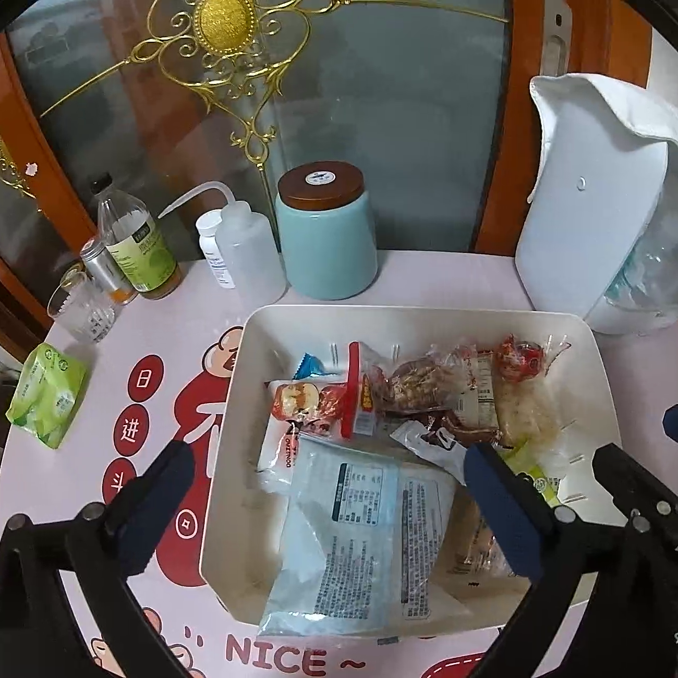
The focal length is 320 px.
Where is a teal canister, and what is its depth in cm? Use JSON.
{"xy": [323, 210], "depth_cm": 27.8}
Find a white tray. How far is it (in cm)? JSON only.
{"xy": [239, 556], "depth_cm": 20.8}
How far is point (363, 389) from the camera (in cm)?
26.1
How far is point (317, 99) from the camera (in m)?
0.274
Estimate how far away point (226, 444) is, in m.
0.215
